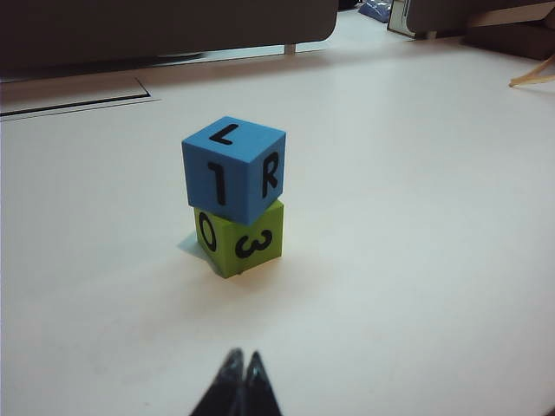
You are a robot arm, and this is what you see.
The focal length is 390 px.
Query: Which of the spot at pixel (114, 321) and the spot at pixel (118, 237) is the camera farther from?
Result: The spot at pixel (118, 237).
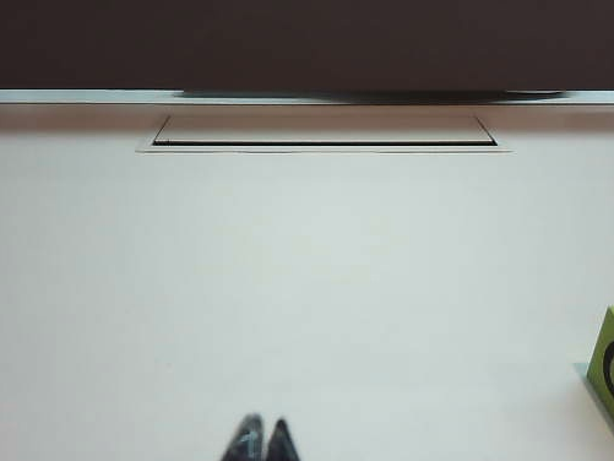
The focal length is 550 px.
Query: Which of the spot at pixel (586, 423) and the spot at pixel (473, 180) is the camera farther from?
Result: The spot at pixel (473, 180).
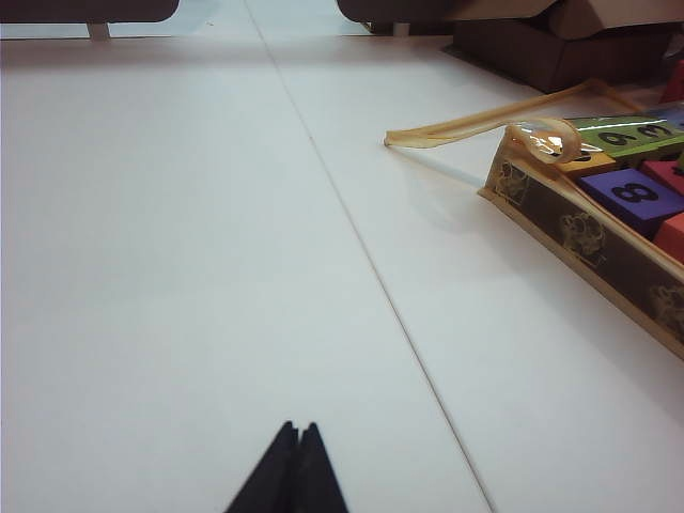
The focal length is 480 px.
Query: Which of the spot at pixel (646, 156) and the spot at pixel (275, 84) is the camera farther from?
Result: The spot at pixel (275, 84).
